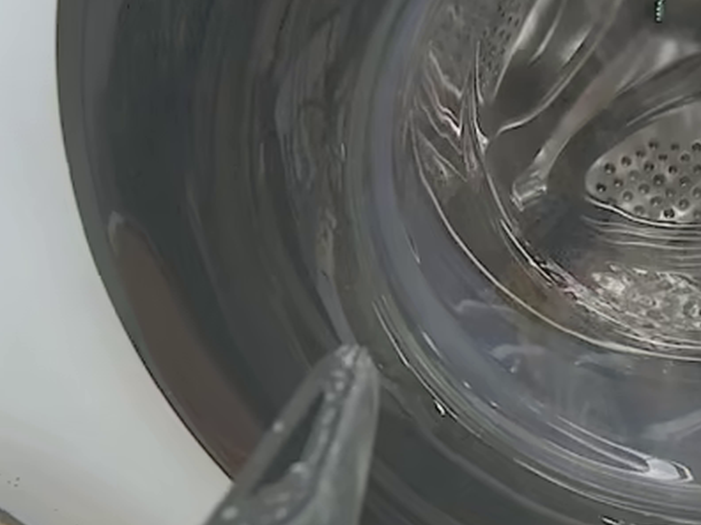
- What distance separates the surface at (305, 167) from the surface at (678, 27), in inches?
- Close to 6 in.
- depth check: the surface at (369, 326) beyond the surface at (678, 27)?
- Yes.
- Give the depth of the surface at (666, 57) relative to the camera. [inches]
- Depth: 13 in.
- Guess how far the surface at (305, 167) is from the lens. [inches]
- Around 14 in.
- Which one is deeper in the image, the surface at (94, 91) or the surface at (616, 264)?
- The surface at (616, 264), I'd say.
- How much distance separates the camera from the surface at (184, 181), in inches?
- Roughly 14 in from the viewpoint.
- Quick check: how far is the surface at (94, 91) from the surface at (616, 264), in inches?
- That's roughly 9 in.
